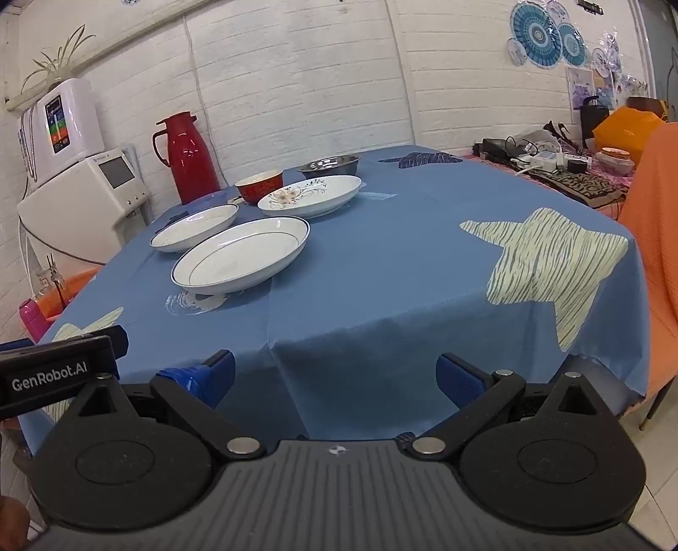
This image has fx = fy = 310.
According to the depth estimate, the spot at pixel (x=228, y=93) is 875mm from the camera.
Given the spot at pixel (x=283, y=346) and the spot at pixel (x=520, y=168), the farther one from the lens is the spot at pixel (x=520, y=168).
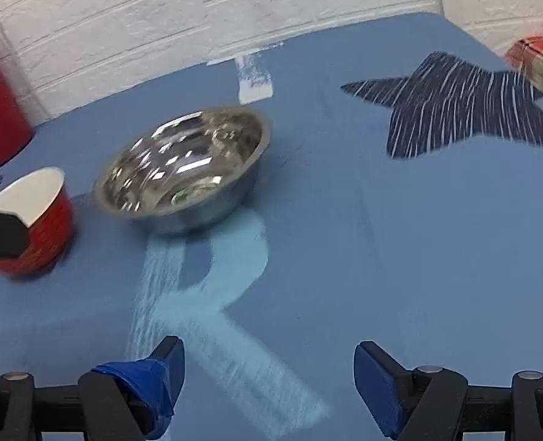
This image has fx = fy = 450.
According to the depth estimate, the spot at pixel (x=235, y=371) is 240mm from the camera.
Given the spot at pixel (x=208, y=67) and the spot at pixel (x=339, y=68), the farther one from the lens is the spot at pixel (x=208, y=67).
